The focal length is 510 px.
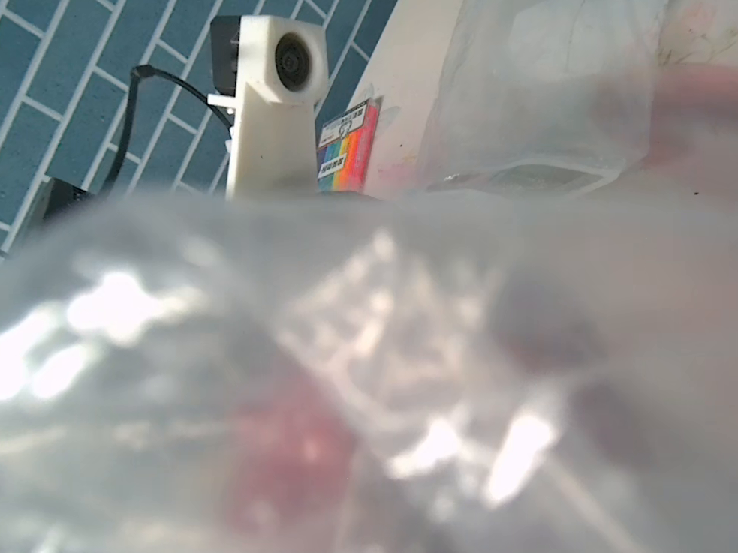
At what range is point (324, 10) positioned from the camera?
28.47 inches

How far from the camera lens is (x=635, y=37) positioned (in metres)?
0.384

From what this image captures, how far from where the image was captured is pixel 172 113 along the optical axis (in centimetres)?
65.8

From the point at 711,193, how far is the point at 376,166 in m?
0.359

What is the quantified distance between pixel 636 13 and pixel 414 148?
0.231 m

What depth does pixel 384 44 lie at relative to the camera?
2.238ft

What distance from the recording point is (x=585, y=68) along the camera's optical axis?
41.0 cm

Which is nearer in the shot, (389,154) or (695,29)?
(695,29)

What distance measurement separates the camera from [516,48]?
19.16 inches

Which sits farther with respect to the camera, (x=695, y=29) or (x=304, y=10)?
(x=304, y=10)

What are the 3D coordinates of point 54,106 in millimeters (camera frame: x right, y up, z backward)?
(-329, 165, -595)

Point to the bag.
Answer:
(87, 437)

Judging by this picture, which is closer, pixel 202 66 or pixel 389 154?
pixel 389 154

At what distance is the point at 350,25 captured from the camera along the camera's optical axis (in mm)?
745

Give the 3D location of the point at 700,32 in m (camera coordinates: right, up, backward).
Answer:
(0.235, 0.160, -0.346)

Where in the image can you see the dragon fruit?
(290, 446)

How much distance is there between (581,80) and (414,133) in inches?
7.64

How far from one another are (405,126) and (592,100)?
22.8cm

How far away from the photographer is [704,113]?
32.1 centimetres
